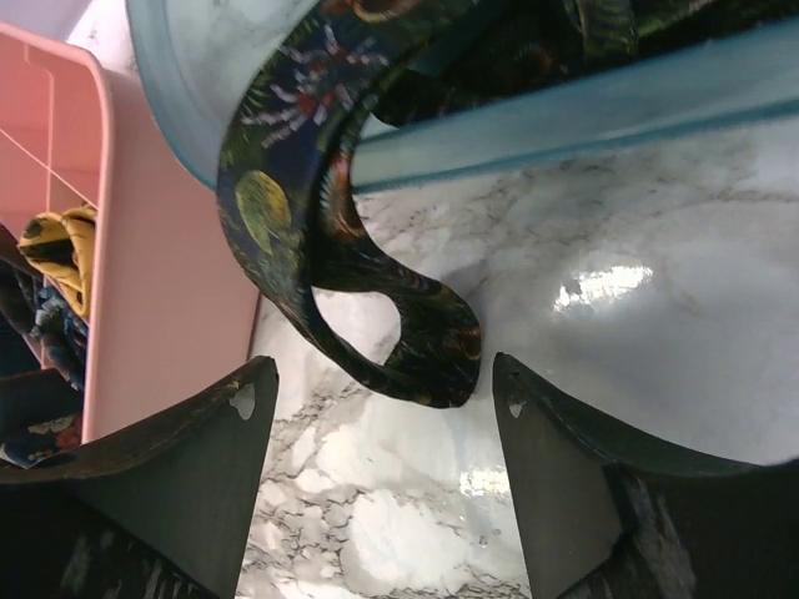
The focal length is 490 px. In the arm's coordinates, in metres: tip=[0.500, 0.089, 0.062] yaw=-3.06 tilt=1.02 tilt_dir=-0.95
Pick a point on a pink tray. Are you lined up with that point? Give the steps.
Pink tray: at (172, 298)
Spot straight below the gripper: (382, 366)
Gap right in the image ~ -0.113 m
Gap up in the image ~ 0.019 m
Image right, in the arm's axes = (cos(yaw), sin(yaw)) = (cos(-3.06), sin(-3.06)) = (-0.997, -0.082)
Image up, in the arm's axes = (-sin(yaw), cos(yaw)) = (0.082, -0.997)
Move = gap right * image right + gap up * image up = -0.113 * (-0.997, -0.082) + 0.019 * (0.082, -0.997) = (0.114, -0.010) m
Goal = tip + move = (0.500, 0.089) + (0.114, -0.010) = (0.614, 0.079) m
Distance to move = sqrt(0.114**2 + (-0.010)**2) = 0.114 m
Lined up (within 0.02 m)? 0.114 >= 0.02, so no
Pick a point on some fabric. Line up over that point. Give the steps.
Fabric: at (56, 243)
Spot straight below the gripper: (382, 366)
Gap right in the image ~ -0.193 m
Gap up in the image ~ 0.047 m
Image right, in the arm's axes = (cos(yaw), sin(yaw)) = (cos(-3.06), sin(-3.06)) = (-0.997, -0.082)
Image up, in the arm's axes = (-sin(yaw), cos(yaw)) = (0.082, -0.997)
Move = gap right * image right + gap up * image up = -0.193 * (-0.997, -0.082) + 0.047 * (0.082, -0.997) = (0.196, -0.031) m
Goal = tip + move = (0.500, 0.089) + (0.196, -0.031) = (0.696, 0.058) m
Distance to move = sqrt(0.196**2 + (-0.031)**2) = 0.198 m
Lined up before moving (within 0.02 m)? 0.198 >= 0.02, so no
